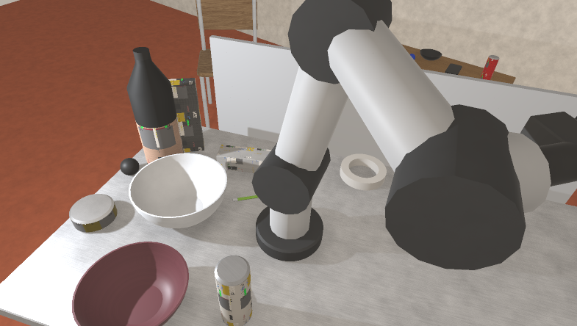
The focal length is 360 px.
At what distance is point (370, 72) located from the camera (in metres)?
0.371

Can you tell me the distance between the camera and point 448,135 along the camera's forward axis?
310 millimetres

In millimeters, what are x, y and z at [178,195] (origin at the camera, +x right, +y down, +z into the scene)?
(-252, 75, 831)

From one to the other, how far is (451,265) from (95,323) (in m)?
0.548

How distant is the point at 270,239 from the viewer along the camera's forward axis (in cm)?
70.6

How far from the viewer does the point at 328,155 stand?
657mm

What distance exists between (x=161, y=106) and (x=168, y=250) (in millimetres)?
298

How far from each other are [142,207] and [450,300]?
0.634 m

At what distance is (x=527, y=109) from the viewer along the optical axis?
1044 mm

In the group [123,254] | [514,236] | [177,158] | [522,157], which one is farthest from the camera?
[177,158]

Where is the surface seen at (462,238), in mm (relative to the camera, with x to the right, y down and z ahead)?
(145, 63, 295)

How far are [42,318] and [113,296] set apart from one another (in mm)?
111

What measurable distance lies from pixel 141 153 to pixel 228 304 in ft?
1.812

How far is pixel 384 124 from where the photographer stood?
351 mm

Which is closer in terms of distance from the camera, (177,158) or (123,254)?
(123,254)

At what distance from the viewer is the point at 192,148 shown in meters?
0.958

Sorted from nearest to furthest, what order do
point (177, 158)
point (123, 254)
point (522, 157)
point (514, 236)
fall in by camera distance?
point (514, 236)
point (522, 157)
point (123, 254)
point (177, 158)

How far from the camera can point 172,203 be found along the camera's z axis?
0.814 meters

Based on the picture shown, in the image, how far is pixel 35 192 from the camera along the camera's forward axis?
2.125m

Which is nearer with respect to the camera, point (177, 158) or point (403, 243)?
point (403, 243)

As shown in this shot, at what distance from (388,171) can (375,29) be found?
58.9 centimetres

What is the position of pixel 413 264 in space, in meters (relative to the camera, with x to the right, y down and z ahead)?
(0.251, 0.204, 0.714)

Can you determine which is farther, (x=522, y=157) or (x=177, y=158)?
(x=177, y=158)
